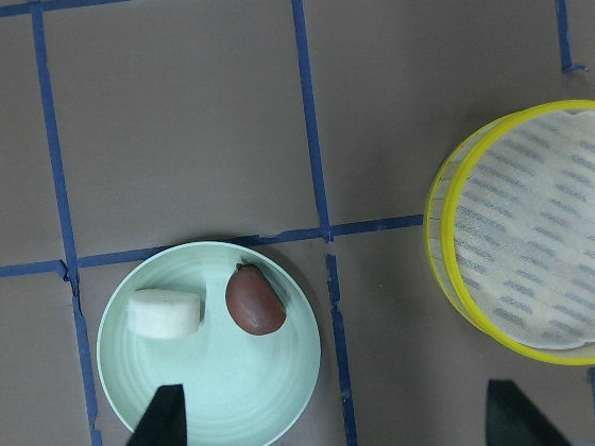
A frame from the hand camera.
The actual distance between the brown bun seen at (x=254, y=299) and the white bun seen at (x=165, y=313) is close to 0.087 m.
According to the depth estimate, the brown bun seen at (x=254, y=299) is 0.438 m from the camera.
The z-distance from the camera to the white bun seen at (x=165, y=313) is 0.458 m.
